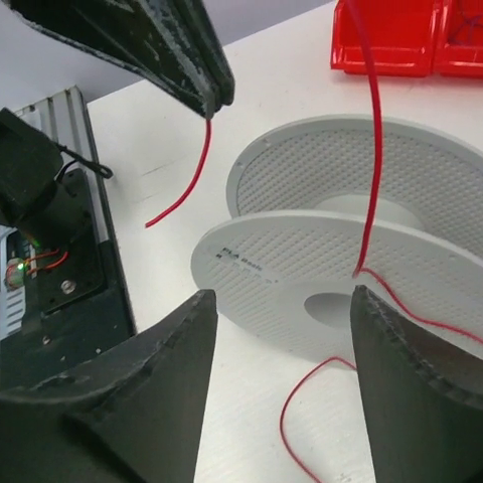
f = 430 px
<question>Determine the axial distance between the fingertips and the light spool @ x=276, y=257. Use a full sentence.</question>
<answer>Along where the gripper points, the separation between its tips and the light spool @ x=276, y=257 is 5.2 centimetres.</answer>
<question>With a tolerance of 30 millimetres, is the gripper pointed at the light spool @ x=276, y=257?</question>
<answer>Nope.</answer>
